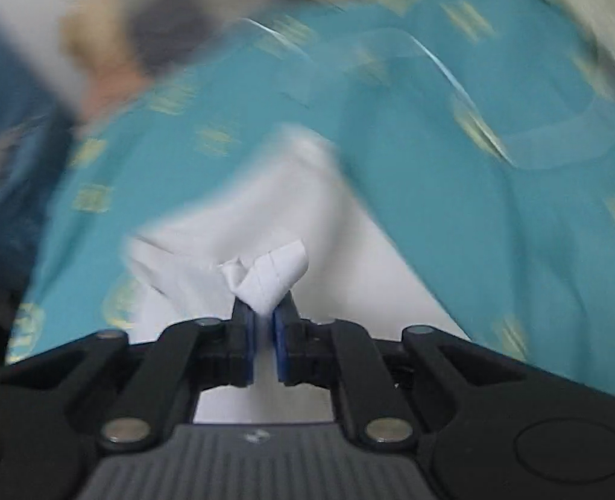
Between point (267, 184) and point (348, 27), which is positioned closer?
point (267, 184)

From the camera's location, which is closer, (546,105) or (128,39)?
(546,105)

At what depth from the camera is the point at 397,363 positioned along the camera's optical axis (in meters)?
0.092

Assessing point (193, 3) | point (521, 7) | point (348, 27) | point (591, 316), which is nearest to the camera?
point (591, 316)

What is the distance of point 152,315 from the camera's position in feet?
1.164

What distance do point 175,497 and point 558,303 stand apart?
10.53 inches

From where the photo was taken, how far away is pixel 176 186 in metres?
0.486

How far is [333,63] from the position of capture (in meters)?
0.500

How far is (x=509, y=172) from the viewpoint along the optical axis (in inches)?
12.70

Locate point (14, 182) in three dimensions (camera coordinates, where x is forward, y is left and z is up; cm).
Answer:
(78.9, 61.5, 12.8)

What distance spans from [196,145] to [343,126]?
195 mm

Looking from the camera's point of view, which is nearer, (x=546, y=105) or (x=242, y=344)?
(x=242, y=344)

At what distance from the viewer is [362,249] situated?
0.313 meters

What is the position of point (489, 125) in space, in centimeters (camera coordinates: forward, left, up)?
(35.7, -16.1, 10.4)

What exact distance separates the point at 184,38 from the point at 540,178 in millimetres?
641

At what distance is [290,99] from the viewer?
49.0 cm

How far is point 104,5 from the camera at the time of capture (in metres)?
0.734

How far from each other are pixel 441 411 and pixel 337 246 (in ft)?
0.813

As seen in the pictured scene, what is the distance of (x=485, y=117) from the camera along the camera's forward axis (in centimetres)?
36.3

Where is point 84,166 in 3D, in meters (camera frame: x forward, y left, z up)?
(0.638, 0.352, 0.127)

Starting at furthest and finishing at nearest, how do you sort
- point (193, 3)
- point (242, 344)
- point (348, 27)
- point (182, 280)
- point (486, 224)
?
point (193, 3), point (348, 27), point (182, 280), point (486, 224), point (242, 344)

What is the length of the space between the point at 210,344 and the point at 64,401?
4.0 centimetres

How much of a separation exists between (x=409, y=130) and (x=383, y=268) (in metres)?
0.155
